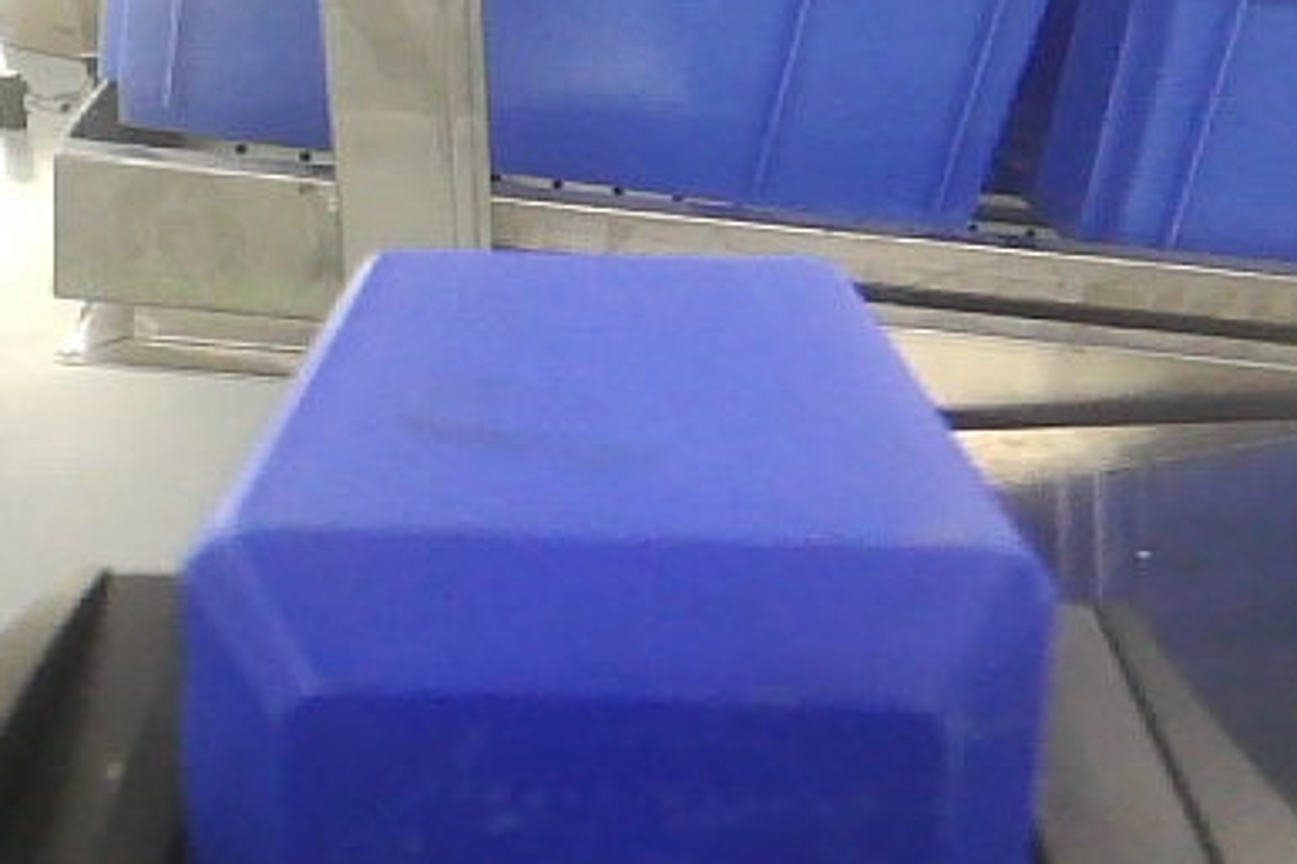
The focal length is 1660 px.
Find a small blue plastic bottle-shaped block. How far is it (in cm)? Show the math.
Pixel: (616, 616)
Edges: (186, 731), (1036, 747)
Span in pixels = √((1036 − 186)² + (747 − 731)²) = 850 px
Actual span ≈ 4.1 cm
Distance = focal length × actual span ÷ span in pixels = 1660 × 4.1 ÷ 850 = 8.0 cm
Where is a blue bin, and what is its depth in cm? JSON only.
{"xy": [761, 5], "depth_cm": 79.1}
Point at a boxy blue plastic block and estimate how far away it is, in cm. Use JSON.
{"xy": [1268, 99], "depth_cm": 78.4}
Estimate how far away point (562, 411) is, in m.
0.10
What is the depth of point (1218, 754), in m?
0.10
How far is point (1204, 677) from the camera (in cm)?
57.4
